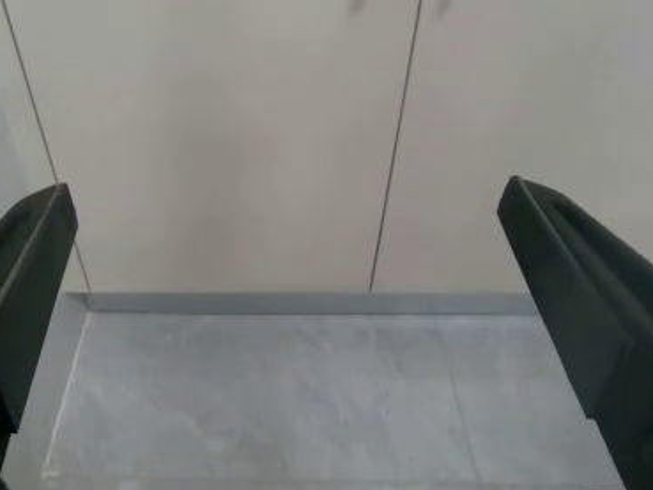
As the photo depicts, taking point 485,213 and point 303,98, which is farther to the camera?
point 485,213

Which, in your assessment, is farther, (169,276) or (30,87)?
(169,276)

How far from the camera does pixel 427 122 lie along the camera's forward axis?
642mm

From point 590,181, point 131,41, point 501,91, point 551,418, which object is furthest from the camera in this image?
point 551,418

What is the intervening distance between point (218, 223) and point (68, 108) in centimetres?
22.7

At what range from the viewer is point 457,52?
1.932 feet

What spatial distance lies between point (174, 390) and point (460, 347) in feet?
1.424

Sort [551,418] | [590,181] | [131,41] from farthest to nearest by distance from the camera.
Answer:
[551,418] → [590,181] → [131,41]

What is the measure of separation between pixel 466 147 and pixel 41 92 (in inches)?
18.58

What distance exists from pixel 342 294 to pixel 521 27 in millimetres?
446

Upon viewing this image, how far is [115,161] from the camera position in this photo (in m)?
0.630

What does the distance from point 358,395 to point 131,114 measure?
19.55 inches

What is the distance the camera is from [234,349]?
85.3 centimetres

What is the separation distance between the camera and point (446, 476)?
0.767 m

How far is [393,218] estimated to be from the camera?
0.736 metres

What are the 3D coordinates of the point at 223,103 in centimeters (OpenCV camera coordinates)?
(-11.1, -15.1, 59.6)

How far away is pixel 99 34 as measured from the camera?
1.729ft

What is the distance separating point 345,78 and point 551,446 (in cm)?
57.1

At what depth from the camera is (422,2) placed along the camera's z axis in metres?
0.547

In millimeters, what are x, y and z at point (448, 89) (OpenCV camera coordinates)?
(125, -164, 616)

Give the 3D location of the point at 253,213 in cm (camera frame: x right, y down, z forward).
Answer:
(-9.3, -3.9, 70.3)

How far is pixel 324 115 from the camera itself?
621 mm

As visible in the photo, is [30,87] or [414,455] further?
[414,455]
